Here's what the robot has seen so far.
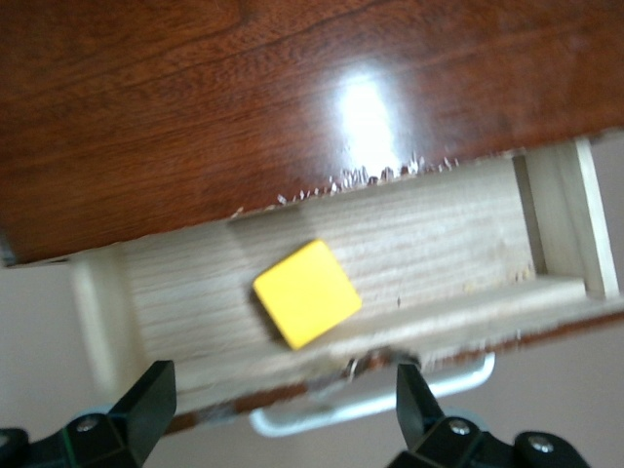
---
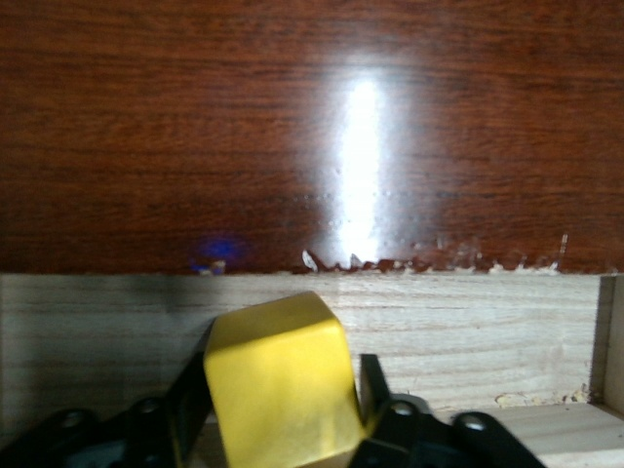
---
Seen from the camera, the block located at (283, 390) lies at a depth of 5.0 inches.
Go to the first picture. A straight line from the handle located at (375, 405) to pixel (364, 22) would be 8.9 inches long.
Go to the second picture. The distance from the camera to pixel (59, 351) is 6.4 inches.
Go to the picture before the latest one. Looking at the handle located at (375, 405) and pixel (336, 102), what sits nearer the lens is pixel (336, 102).
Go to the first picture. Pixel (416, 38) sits 7.5 inches from the camera.
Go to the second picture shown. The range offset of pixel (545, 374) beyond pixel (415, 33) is 4.4 inches.
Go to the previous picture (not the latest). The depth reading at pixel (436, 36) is 7.5 inches.
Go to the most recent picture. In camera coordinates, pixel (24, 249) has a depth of 3.1 inches.
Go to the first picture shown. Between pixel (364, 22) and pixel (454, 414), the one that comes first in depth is pixel (364, 22).
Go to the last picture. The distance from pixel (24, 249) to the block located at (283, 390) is 3.3 inches.
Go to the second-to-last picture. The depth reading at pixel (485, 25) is 7.6 inches.
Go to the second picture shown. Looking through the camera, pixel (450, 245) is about 3.8 inches away.
